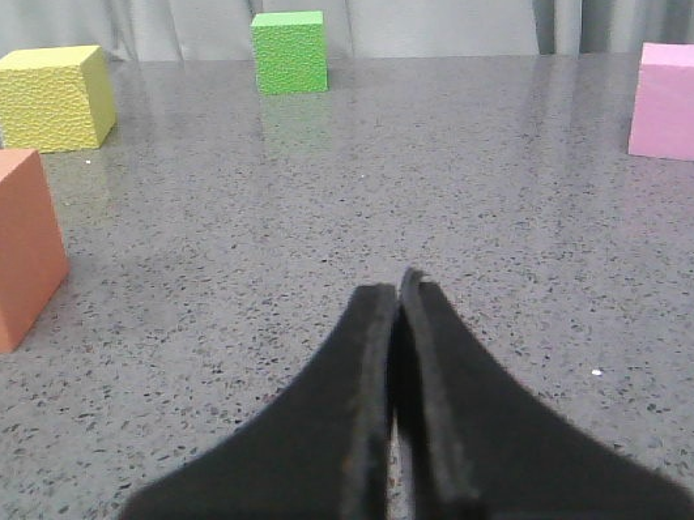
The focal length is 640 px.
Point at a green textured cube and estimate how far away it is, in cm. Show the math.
Pixel: (288, 39)
Opposite edges: (287, 13), (291, 91)
Span in the image = √((291 - 287)² + (91 - 13)²) = 78 px
Actual span ≈ 6.9 cm
Distance from the camera = focal length × actual span / span in the image = 640 × 6.9 / 78 = 56.6 cm
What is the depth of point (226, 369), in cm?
23.6
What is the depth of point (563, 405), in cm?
21.4
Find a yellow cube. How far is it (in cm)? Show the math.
Pixel: (50, 94)
Opposite edges: (46, 49), (54, 151)
Span in the image = √((54 - 46)² + (151 - 49)²) = 102 px
Actual span ≈ 7.3 cm
Distance from the camera = focal length × actual span / span in the image = 640 × 7.3 / 102 = 45.8 cm
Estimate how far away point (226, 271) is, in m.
0.298
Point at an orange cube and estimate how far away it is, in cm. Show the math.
Pixel: (21, 258)
Opposite edges: (22, 149), (22, 340)
Span in the image = 340 - 149 = 191 px
Actual span ≈ 7.8 cm
Distance from the camera = focal length × actual span / span in the image = 640 × 7.8 / 191 = 26.1 cm
